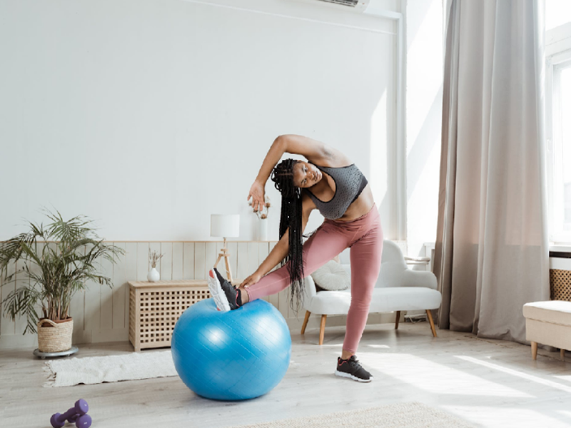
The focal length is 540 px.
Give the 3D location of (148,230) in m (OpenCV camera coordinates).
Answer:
(-1.13, 0.13, 4.39)

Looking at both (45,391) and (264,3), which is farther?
(264,3)

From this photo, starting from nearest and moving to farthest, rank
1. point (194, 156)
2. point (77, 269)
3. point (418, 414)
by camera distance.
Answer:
point (418, 414)
point (77, 269)
point (194, 156)

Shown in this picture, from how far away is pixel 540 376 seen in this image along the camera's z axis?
317 cm

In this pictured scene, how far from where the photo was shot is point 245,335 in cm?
245

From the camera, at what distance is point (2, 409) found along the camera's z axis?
8.18ft

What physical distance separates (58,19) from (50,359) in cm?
258

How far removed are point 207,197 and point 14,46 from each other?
186 cm

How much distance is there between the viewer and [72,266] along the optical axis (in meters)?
4.15

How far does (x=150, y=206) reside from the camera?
4.40m

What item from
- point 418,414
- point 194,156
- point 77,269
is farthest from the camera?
point 194,156

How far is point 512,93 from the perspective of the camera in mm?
4280

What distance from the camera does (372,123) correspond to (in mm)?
5255

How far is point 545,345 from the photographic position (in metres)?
3.89

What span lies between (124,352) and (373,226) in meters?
2.04

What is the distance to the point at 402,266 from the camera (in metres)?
4.82

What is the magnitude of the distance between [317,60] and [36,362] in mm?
3464

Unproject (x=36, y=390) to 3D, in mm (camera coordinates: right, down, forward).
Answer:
(-1315, 934, 2828)

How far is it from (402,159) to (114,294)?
2982mm

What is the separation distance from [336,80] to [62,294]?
308 cm

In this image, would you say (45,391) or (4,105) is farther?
(4,105)

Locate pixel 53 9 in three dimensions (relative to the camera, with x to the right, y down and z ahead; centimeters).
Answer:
(-181, -160, 417)
